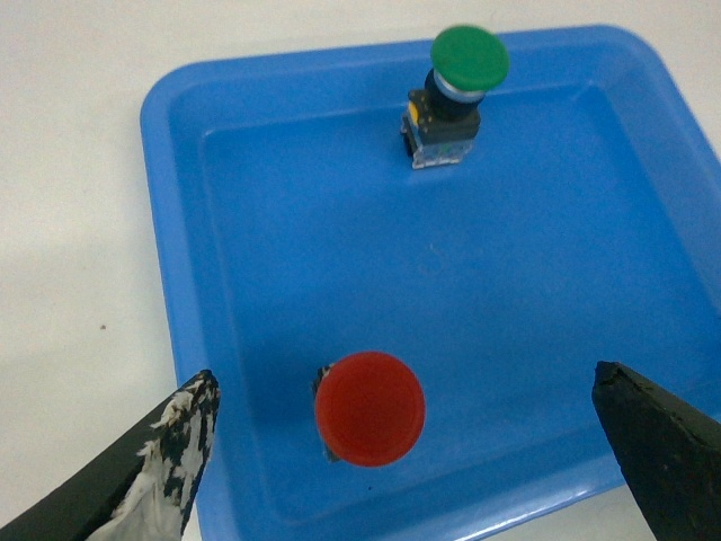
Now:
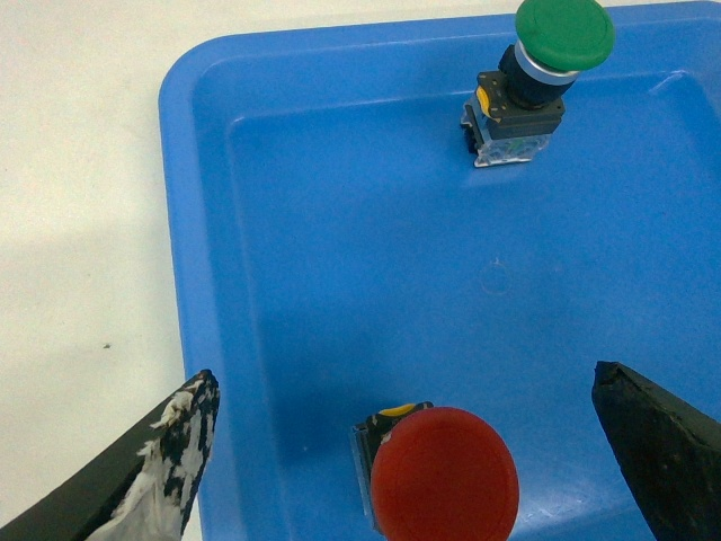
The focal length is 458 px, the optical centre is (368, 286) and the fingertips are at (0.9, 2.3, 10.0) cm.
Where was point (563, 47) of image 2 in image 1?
[468, 73]
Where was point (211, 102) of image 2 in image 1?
[185, 119]
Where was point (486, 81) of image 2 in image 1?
[415, 98]
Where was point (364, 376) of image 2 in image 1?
[324, 351]
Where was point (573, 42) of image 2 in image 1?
[476, 68]
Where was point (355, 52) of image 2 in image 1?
[308, 74]
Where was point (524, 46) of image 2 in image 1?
[439, 72]
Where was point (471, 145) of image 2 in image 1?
[409, 150]
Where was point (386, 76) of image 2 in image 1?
[336, 92]
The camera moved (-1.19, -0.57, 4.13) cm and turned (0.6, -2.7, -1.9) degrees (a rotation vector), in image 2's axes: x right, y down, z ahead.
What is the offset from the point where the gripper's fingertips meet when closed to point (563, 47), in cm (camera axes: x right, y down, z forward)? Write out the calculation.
Same point in image 1: (468, 73)
Lens distortion: small
Corrected for the turn = (468, 73) rotated by (-0.6, 2.7, 1.9) degrees = (497, 80)
Disparity in x = 497 − 563 = -66 px
Pixels from centre = 497 − 368 = 129 px
Depth = (focal length × move right − pixels from centre × move ahead) / disparity = (458 × (-1.19) − 129 × 4.13) / (-66) = (-545.02 − 532.77) / (-66) = -1077.79 / (-66) = 16.3 cm
Right of the camera ≈ 7.1 cm
Down from the camera ≈ -8.6 cm
Offset = (right, down, depth) − fingertips = (7.1, -8.6, 16.3) − (0.9, 2.3, 10.0) = (6.2, -10.9, 6.3) cm
Between the fingers? no
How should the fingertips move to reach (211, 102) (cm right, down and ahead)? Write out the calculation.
Same point in image 1: (185, 119)
Lens distortion: small
Corrected for the turn = (185, 119) rotated by (-0.6, 2.7, 1.9) degrees = (216, 122)
Disparity in y = 122 − 102 = 20 px
Pixels from centre = 122 − 286 = -164 px
Depth = (focal length × move down − pixels from centre × move ahead) / disparity = (458 × (-0.57) − (-164) × 4.13) / 20 = (-261.06 − (-677.32)) / 20 = 416.26 / 20 = 20.8 cm
Right of the camera ≈ -7.2 cm
Down from the camera ≈ -8.5 cm
Offset = (right, down, depth) − fingertips = (-7.2, -8.5, 20.8) − (0.9, 2.3, 10.0) = (-8.1, -10.8, 10.8) cm
Between the fingers? no
